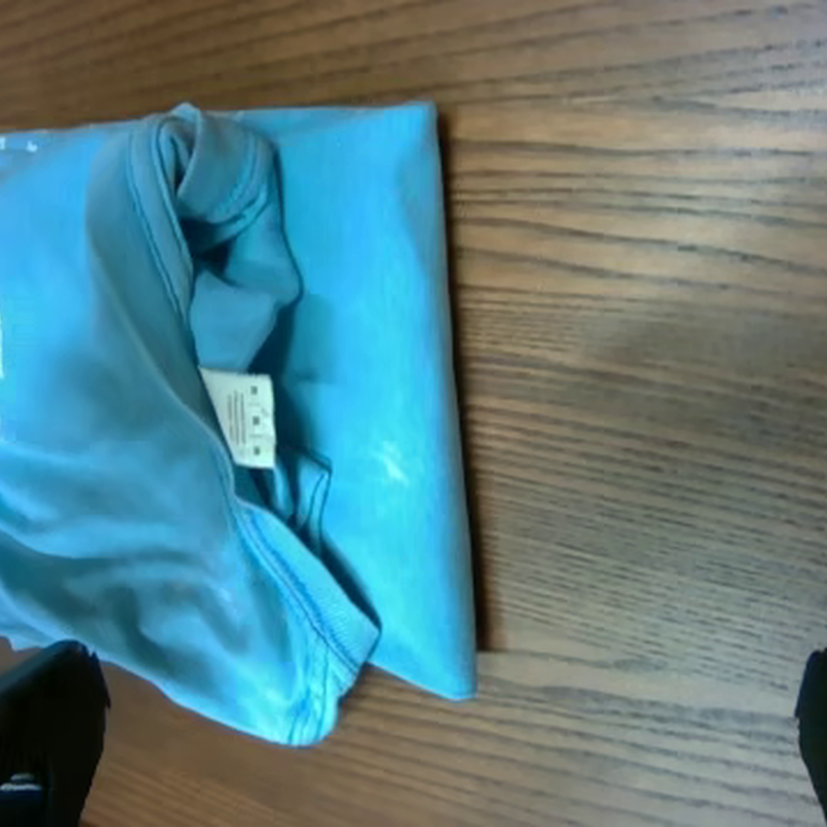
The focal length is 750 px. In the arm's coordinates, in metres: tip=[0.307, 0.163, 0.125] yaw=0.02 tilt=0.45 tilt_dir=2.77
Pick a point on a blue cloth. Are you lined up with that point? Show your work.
Blue cloth: at (122, 253)
Spot straight below the gripper: (643, 422)
Offset right in the image: about -0.134 m
Offset up in the image: about 0.047 m
Image right, in the arm's axes = (cos(yaw), sin(yaw)) = (cos(0.02), sin(0.02)) = (1.000, 0.020)
Image up, in the arm's axes = (-sin(yaw), cos(yaw)) = (-0.020, 1.000)
Move = offset right * image right + offset up * image up = -0.134 * (1.000, 0.020) + 0.047 * (-0.020, 1.000) = (-0.135, 0.044) m
Target = tip + move = (0.307, 0.163) + (-0.135, 0.044) = (0.172, 0.207) m
Distance to move = sqrt((-0.135)^2 + 0.044^2) = 0.142 m
Lined up (within 0.02 m)? 0.142 >= 0.02, so no
